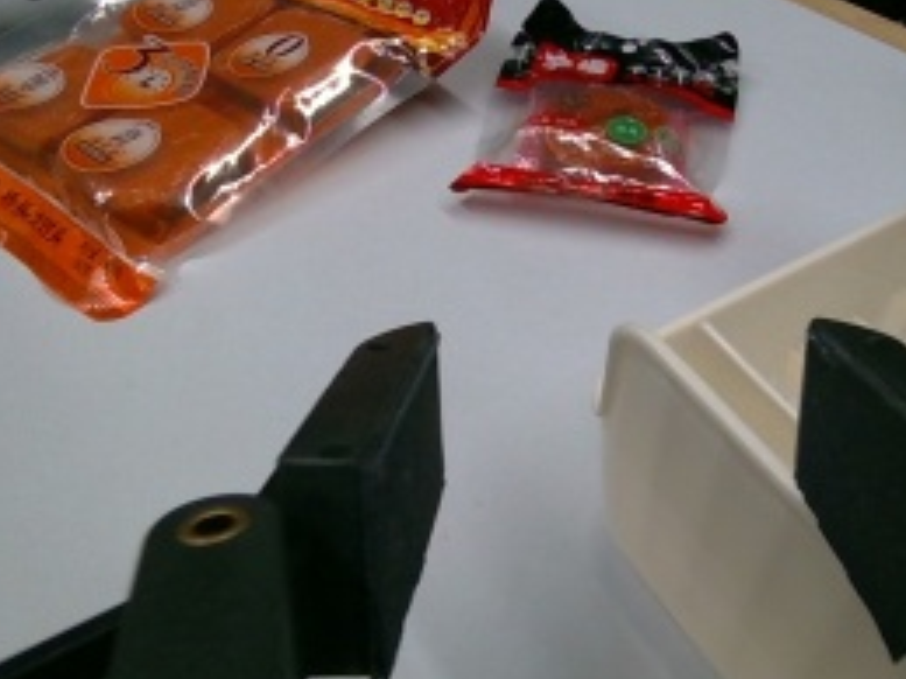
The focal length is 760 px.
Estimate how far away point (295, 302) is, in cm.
27.2
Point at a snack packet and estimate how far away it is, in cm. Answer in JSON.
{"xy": [613, 106], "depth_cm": 33.5}
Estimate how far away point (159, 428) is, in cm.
23.1
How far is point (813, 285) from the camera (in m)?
0.22
